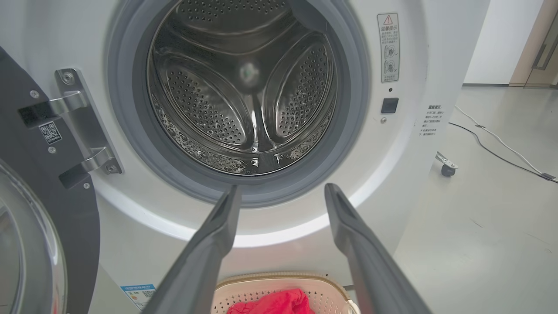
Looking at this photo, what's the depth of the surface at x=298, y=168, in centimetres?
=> roughly 34.0 cm
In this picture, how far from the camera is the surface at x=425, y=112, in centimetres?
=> roughly 29.7 cm
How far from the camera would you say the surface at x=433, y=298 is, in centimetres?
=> roughly 56.4 cm
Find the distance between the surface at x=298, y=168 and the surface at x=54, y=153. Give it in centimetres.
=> roughly 29.7 cm
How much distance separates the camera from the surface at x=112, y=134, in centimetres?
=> roughly 27.4 cm
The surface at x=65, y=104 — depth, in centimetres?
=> roughly 22.9 cm
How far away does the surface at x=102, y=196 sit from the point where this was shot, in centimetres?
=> roughly 30.0 cm
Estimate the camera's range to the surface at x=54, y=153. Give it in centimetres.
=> roughly 21.6 cm
